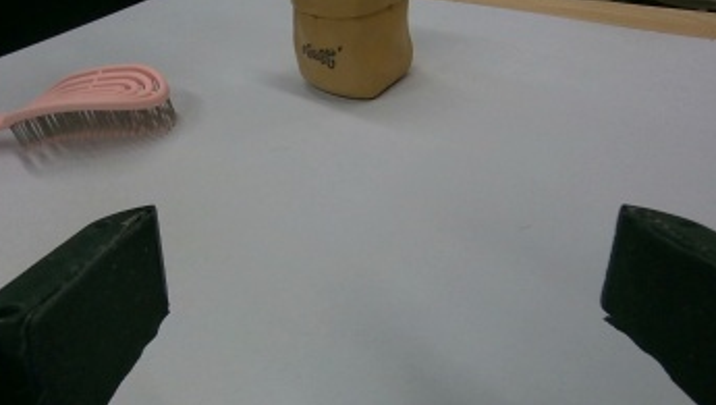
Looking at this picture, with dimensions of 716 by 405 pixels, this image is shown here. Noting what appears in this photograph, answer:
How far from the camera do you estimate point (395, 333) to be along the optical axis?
177 millimetres

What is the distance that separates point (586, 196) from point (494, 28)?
20.7cm

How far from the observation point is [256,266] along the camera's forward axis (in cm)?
21.2

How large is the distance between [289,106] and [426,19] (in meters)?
0.168

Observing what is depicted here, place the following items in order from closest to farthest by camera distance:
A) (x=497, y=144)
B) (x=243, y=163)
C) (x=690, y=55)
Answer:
(x=497, y=144) → (x=243, y=163) → (x=690, y=55)

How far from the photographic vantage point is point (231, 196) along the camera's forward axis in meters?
0.254

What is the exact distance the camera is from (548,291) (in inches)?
7.15

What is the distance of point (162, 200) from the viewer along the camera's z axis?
0.259m

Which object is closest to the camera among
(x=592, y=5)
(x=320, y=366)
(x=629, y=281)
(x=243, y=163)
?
(x=629, y=281)

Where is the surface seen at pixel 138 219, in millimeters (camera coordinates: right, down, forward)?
(-40, 3, 81)

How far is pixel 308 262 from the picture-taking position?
21.0cm

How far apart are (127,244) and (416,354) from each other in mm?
122

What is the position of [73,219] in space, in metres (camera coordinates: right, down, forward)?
(-0.167, 0.010, 0.258)

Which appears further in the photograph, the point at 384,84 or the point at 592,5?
the point at 592,5

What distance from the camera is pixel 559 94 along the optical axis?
284 millimetres

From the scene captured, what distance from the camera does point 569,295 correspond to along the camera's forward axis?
0.179 m

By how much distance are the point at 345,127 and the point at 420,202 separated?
0.283 ft

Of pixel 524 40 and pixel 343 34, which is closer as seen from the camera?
pixel 343 34

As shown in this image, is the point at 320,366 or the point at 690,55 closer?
the point at 320,366

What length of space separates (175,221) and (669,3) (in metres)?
1.871

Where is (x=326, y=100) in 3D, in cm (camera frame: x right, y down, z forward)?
(-2.2, -7.2, 31.8)

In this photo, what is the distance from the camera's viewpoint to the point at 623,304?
79 mm

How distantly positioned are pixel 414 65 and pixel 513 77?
7.4 cm
